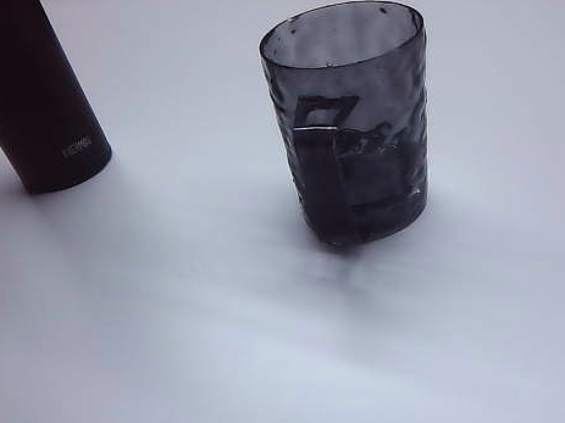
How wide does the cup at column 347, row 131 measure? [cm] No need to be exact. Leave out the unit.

7

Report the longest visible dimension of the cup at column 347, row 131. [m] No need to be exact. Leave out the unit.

0.12

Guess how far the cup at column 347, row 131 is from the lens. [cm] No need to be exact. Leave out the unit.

25

